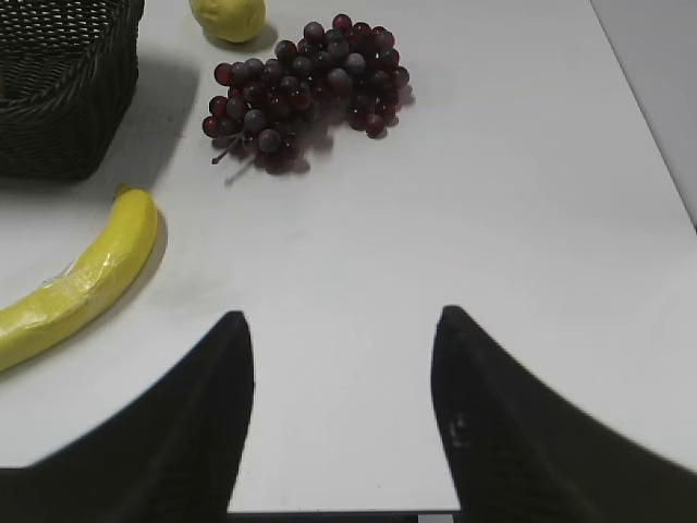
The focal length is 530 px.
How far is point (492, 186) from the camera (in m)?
0.44
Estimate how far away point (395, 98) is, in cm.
48.1
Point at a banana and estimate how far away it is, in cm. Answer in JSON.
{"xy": [76, 288], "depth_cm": 35.5}
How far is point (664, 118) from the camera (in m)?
0.47
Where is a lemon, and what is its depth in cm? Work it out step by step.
Position in the image: (230, 16)
Endpoints: (197, 22), (265, 22)
Size in pixels = 265 − 197 = 68 px
Real size ≈ 6.8 cm
Depth = focal length × real size ÷ size in pixels = 530 × 6.8 ÷ 68 = 53.0 cm
